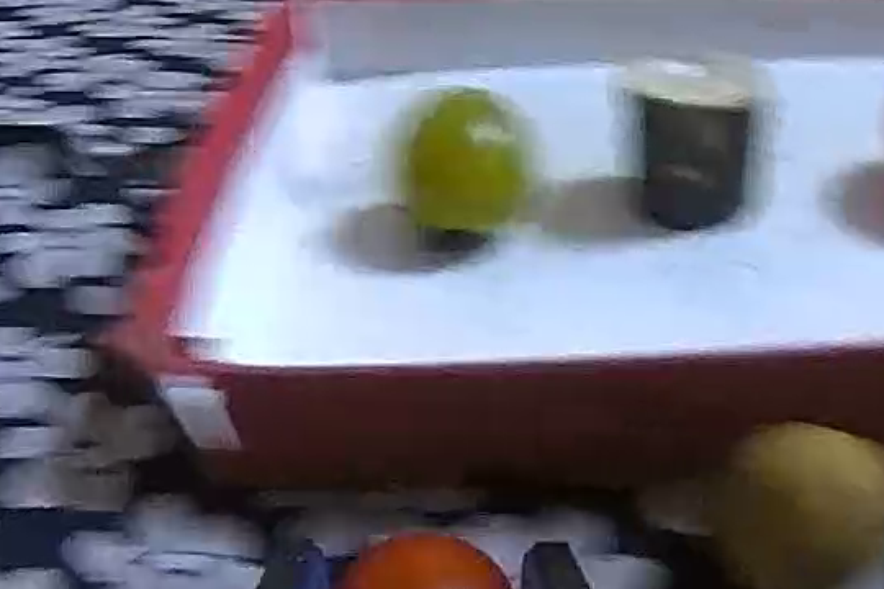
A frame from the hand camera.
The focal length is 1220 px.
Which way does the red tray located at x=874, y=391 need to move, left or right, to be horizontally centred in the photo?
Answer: left
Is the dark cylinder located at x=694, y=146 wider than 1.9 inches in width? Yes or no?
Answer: no
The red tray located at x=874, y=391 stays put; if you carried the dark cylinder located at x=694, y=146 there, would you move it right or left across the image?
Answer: right
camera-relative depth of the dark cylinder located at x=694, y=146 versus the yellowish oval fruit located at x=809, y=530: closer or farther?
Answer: farther
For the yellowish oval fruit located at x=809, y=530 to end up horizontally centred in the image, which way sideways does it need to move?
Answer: left
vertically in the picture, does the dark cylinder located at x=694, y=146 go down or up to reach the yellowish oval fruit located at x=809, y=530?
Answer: down
